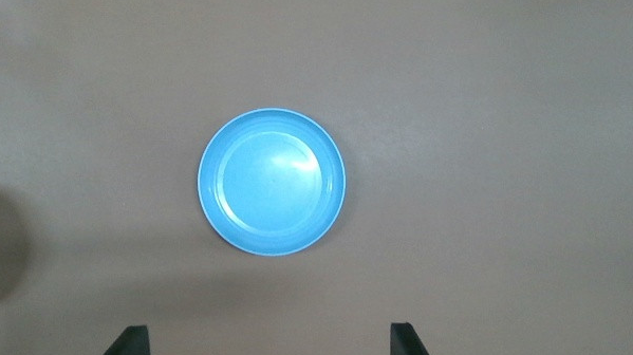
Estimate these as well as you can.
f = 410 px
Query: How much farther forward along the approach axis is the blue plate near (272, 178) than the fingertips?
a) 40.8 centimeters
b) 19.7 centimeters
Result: a
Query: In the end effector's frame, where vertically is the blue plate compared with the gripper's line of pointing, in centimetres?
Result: up by 1.9 centimeters
